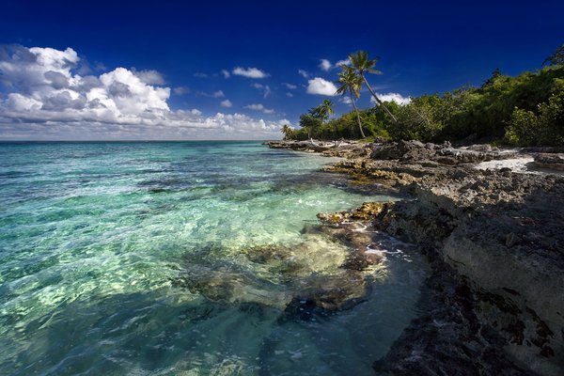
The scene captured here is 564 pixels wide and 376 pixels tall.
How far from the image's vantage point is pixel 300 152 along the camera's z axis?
201ft

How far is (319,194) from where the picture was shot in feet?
55.7

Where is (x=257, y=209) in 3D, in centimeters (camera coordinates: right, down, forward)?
(-123, 104, 1378)

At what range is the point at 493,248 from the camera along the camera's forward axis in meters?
4.88

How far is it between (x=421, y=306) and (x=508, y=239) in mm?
2063

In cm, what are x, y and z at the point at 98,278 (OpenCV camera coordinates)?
(-468, 231, 712)

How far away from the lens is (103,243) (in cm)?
941

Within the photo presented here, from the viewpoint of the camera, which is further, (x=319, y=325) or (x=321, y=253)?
(x=321, y=253)

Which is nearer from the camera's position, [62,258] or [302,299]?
[302,299]

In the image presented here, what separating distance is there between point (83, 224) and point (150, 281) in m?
6.87

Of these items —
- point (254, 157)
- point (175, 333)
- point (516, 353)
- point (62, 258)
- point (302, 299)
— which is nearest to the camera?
point (516, 353)

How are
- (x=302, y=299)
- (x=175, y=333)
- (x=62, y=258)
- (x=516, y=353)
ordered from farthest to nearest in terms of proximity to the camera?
(x=62, y=258)
(x=302, y=299)
(x=175, y=333)
(x=516, y=353)

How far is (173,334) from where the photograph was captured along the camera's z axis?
5.09 meters

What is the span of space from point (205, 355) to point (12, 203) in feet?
56.3

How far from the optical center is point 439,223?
842cm

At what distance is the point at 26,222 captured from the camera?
11859mm

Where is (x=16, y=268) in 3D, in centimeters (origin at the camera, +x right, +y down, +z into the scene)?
(-737, 223, 776)

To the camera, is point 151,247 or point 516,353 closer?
point 516,353

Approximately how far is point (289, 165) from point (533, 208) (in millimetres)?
27920

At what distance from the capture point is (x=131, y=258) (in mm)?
8312

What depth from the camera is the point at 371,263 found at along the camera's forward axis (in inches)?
301

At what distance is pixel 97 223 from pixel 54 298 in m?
6.08

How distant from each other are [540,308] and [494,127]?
3713 cm
